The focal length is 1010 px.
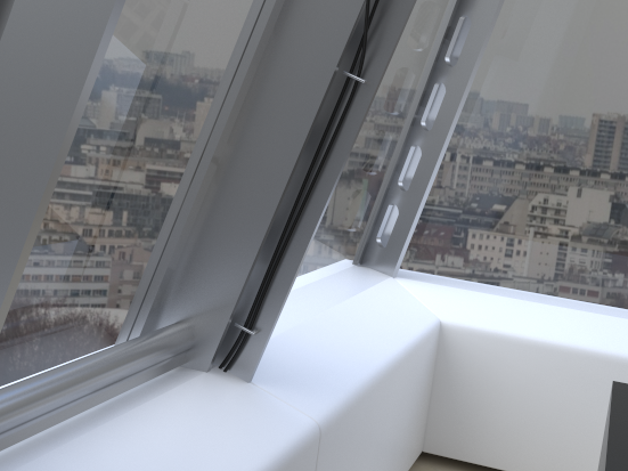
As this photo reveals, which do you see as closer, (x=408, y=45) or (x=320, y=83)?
(x=320, y=83)

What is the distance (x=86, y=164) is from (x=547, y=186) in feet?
9.39

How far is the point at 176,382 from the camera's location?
251cm

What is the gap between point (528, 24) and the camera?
4.24 meters

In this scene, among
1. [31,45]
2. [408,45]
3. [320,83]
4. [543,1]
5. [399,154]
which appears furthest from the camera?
[399,154]

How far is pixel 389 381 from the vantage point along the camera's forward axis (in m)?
3.42

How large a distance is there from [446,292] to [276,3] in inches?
91.2

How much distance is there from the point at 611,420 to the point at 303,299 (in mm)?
1745

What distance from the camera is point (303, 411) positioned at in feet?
8.81

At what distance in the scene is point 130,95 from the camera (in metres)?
2.05

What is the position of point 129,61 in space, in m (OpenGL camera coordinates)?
(-0.36, 0.34, -1.98)

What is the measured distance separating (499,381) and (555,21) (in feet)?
4.99

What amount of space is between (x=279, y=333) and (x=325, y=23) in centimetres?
111

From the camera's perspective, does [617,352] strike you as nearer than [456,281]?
Yes

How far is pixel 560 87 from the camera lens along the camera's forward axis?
4286 millimetres

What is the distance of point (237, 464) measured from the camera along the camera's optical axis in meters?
2.24

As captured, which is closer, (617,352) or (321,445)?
(321,445)

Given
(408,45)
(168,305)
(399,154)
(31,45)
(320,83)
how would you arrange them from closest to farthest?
(31,45), (320,83), (168,305), (408,45), (399,154)

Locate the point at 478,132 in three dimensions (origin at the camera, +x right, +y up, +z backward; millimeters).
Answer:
(731, 456, -4484)

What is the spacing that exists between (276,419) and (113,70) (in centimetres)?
104

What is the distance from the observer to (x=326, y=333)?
3404mm

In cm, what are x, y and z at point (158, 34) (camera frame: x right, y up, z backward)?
(-31, 40, -204)

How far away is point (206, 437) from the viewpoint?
229cm
